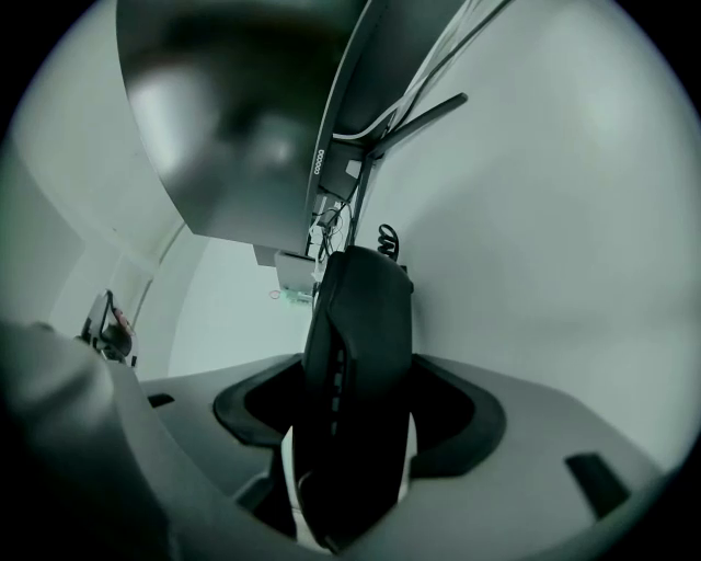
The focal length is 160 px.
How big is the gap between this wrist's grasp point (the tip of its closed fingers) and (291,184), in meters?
0.278

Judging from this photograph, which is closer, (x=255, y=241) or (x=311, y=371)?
(x=311, y=371)

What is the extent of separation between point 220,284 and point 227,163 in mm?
2464

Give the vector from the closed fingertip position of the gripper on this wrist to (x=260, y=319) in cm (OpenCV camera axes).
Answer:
(-121.7, 49.7, 186.8)

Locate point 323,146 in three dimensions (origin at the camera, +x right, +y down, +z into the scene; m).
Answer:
(-0.042, -0.186, 0.197)

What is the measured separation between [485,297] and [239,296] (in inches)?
100.29

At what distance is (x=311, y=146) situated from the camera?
0.193m

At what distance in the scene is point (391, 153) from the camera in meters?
0.218

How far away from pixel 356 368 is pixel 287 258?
73.3 centimetres

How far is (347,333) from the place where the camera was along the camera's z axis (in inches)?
3.59

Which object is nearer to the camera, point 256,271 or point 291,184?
point 291,184

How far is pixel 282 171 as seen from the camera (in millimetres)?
228

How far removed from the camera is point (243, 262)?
2.205 m

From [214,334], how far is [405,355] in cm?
255.2

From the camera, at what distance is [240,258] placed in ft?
7.257

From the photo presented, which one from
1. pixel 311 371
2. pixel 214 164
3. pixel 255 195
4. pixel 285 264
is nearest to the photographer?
pixel 311 371

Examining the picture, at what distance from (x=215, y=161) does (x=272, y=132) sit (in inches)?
4.91

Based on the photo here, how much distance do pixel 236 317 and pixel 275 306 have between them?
554 millimetres

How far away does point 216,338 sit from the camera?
1.709m

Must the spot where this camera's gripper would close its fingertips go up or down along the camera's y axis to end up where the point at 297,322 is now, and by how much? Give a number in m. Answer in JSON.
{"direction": "down", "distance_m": 0.544}

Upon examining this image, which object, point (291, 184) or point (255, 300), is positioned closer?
point (291, 184)

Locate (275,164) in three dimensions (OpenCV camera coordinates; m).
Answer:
(-0.122, -0.177, 0.216)

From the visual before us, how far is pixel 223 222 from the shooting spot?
0.347 m

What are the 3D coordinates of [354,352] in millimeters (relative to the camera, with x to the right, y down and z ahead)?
(1, 43, 90)

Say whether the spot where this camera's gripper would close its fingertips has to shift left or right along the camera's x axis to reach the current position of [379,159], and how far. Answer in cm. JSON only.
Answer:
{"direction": "right", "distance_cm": 5.5}

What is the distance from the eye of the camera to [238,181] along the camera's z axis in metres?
0.239

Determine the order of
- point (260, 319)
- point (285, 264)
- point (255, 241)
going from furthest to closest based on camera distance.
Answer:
point (260, 319) > point (285, 264) > point (255, 241)
